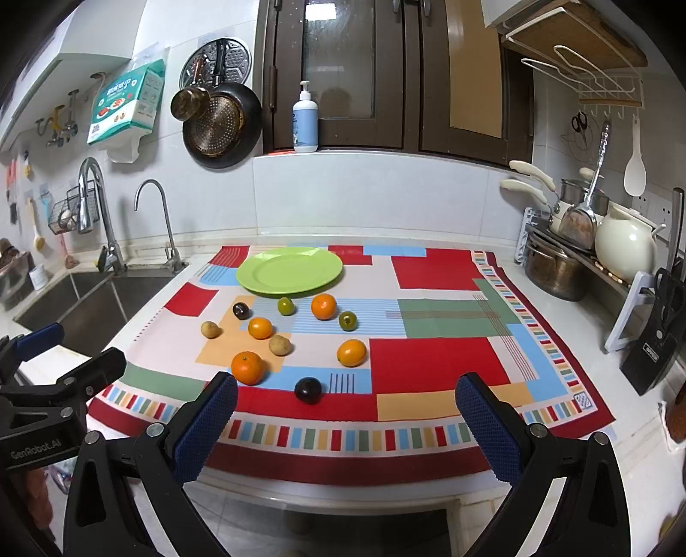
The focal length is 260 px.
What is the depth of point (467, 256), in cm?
61.3
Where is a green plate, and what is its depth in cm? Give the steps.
Location: (290, 271)
Opposite edges: (236, 279), (342, 263)
Apparent size = sqrt((342 - 236)^2 + (279 - 263)^2) = 107 px
Real size ≈ 21.6 cm
Distance from the camera = focal length * real size / apparent size = 260 * 21.6 / 107 = 52.5 cm
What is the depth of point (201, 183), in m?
0.572
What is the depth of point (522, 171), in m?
0.469
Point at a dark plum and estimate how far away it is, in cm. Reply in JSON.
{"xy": [308, 390], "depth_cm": 26.2}
